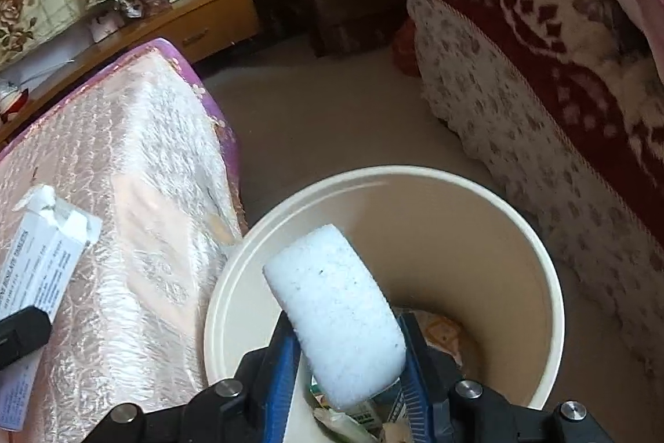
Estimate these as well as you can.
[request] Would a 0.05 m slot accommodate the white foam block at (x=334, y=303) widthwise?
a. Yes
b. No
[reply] a
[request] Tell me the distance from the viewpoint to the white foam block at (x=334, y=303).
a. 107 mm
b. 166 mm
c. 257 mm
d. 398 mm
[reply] a
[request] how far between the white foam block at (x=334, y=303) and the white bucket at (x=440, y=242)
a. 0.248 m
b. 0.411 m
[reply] a
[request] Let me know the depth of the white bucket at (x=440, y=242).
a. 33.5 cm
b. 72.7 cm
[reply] a
